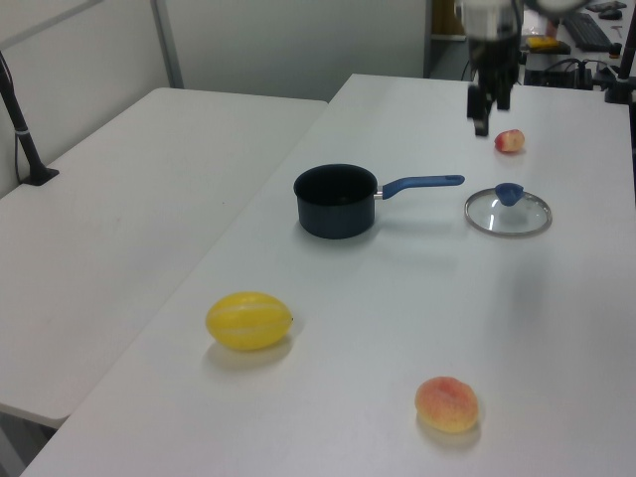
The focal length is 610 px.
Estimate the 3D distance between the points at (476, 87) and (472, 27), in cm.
8.9
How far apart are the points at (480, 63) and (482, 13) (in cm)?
8.1
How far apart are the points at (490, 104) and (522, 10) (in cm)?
14.6
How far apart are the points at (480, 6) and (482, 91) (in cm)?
12.5
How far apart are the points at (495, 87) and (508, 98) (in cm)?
9.0
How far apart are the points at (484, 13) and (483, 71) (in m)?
0.093
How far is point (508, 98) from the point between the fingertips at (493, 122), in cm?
5.0
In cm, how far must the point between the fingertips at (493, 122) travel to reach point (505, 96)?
5.1
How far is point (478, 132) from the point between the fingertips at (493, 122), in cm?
5.6
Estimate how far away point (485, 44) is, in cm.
93.1
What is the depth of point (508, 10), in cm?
87.5
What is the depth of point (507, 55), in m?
0.924
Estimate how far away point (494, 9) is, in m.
0.873
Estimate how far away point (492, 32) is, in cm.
89.5
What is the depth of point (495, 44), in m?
0.911
